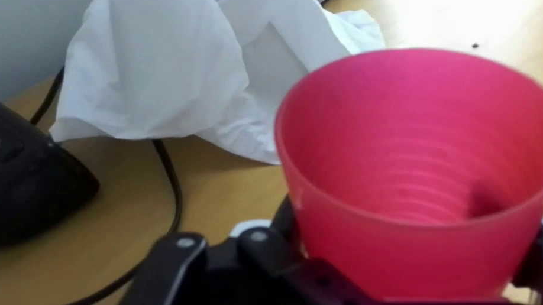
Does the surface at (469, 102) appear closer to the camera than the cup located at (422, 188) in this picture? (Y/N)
Y
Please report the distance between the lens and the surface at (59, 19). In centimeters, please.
39.5
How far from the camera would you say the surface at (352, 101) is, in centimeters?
13.4
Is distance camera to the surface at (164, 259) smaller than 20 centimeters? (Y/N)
Y
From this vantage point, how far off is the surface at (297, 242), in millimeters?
127
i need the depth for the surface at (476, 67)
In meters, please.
0.122
